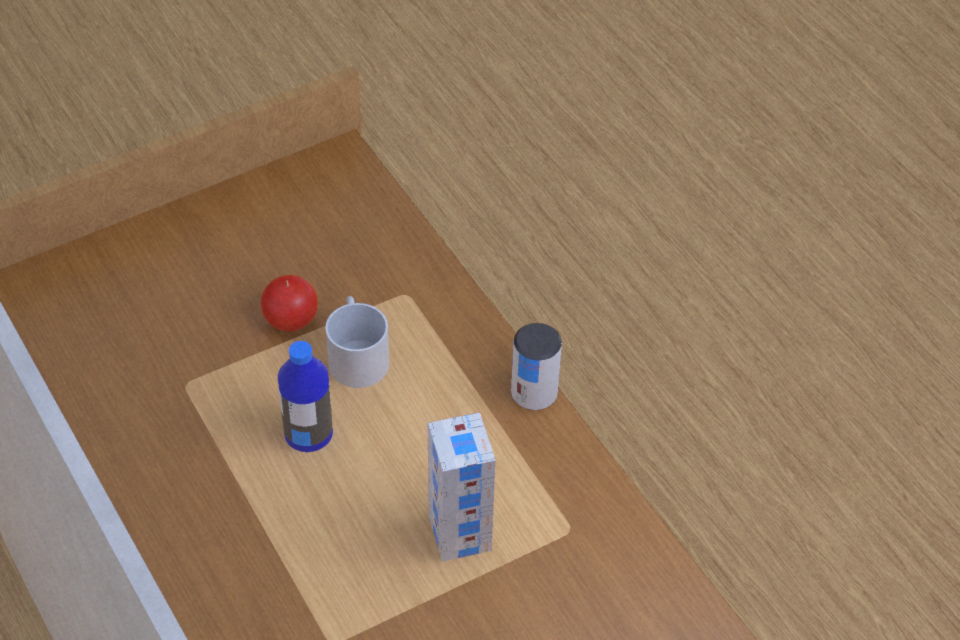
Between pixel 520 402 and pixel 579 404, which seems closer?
pixel 520 402

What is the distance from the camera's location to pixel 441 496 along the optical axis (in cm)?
219.8

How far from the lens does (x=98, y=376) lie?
8.190 feet

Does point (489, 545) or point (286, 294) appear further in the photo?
point (286, 294)

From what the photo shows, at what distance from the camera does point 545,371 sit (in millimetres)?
2401

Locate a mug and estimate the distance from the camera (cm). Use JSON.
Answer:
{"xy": [357, 344], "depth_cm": 253.6}

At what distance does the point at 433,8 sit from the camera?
13.311 ft

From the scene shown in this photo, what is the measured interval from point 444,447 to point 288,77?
6.246 feet

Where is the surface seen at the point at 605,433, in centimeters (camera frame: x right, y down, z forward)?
(23.6, 21.3, 328.7)

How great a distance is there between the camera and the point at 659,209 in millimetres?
3660

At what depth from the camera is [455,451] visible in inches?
85.29

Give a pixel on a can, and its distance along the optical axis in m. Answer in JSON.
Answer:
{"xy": [536, 366], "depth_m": 2.390}

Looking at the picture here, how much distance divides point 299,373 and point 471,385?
0.296 metres

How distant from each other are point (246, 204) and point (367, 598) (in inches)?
28.89

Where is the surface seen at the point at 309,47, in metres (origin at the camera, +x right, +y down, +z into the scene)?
(-0.387, -0.618, 3.964)

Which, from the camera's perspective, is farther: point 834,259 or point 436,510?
point 834,259

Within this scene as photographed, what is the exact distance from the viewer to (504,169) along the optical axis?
3.727 metres

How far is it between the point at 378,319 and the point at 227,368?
230 millimetres

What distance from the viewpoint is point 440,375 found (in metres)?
2.508
